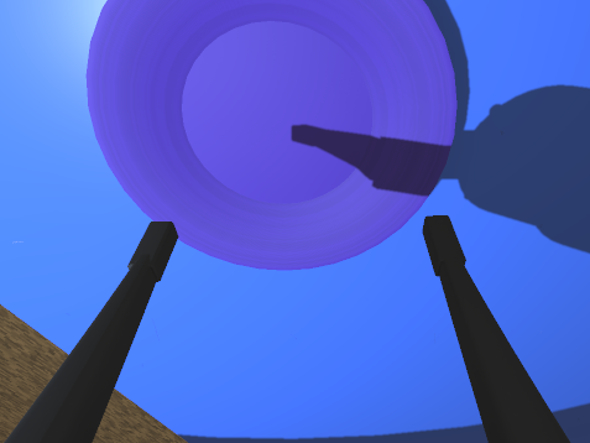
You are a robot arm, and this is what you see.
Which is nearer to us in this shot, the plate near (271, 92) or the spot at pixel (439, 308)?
The plate near (271, 92).
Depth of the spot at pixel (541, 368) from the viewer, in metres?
0.32 metres.
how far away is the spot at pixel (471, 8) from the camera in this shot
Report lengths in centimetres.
17 centimetres.
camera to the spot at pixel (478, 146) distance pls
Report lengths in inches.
8 inches.
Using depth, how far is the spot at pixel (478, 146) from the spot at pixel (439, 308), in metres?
0.14 metres.
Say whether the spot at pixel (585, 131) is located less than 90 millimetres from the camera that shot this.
No.
